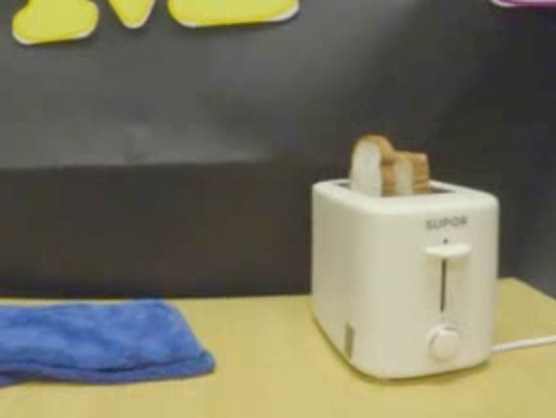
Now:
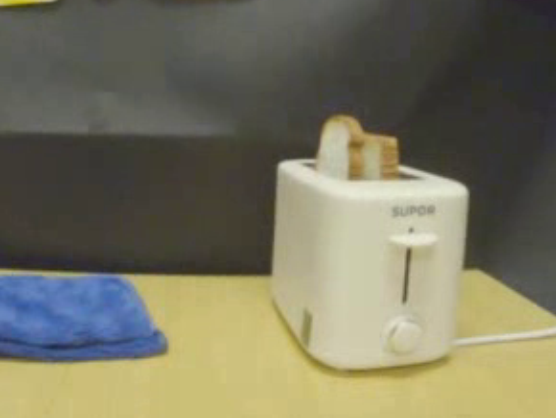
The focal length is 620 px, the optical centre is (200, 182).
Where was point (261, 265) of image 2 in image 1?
[302, 284]
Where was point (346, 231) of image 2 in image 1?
[381, 246]
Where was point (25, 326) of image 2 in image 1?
[77, 352]
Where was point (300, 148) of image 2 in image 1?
[333, 169]
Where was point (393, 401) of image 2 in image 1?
[437, 407]
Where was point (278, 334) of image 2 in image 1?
[322, 349]
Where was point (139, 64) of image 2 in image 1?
[172, 94]
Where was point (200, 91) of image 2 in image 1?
[233, 117]
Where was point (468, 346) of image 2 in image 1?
[507, 350]
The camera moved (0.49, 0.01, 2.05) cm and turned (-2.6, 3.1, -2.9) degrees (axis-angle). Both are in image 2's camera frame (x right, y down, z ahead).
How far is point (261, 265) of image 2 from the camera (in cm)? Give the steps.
Match in image 1: (302, 284)
Lens distortion: too large to triangulate
Estimated depth: about 69.0 cm
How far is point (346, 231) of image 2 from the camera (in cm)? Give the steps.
Match in image 1: (381, 246)
Lens distortion: too large to triangulate
Estimated depth: about 42.5 cm
